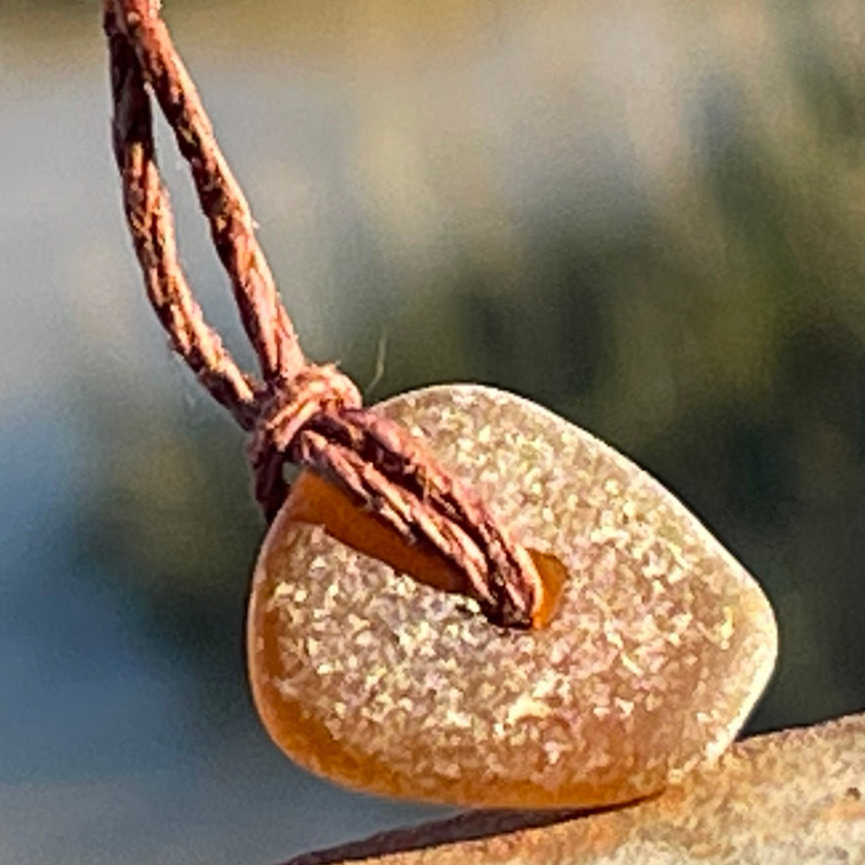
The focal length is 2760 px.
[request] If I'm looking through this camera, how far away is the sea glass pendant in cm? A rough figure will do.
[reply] 10 cm
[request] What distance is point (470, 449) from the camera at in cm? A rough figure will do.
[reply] 10 cm
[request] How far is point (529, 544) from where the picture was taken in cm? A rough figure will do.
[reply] 10 cm
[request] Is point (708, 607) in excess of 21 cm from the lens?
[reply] no
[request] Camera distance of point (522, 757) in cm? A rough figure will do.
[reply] 10 cm
